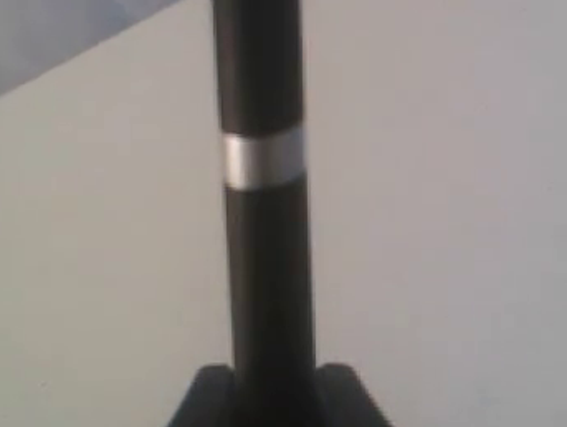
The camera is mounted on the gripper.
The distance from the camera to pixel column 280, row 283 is 94 mm.
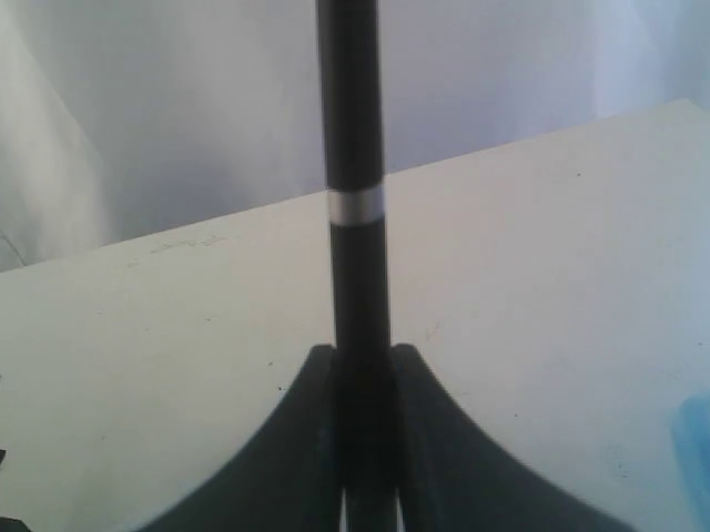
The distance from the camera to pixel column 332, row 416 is 92 mm.
